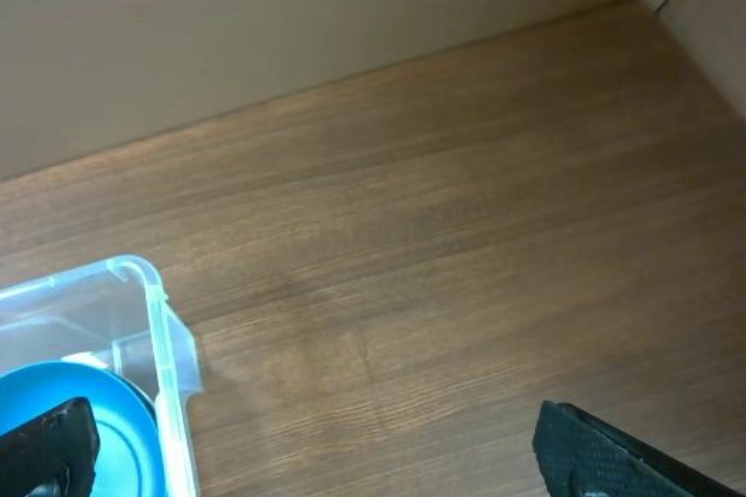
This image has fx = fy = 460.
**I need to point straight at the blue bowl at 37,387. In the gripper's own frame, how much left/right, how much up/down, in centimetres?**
Left: 23.7 cm, down: 18.2 cm.

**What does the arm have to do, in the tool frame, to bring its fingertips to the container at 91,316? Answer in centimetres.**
Left: 19.3 cm, down: 12.9 cm, forward: 24.3 cm.

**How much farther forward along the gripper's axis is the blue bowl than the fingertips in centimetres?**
Around 21.9 cm.

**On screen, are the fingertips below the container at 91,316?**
Yes.

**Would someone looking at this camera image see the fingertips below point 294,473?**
No.

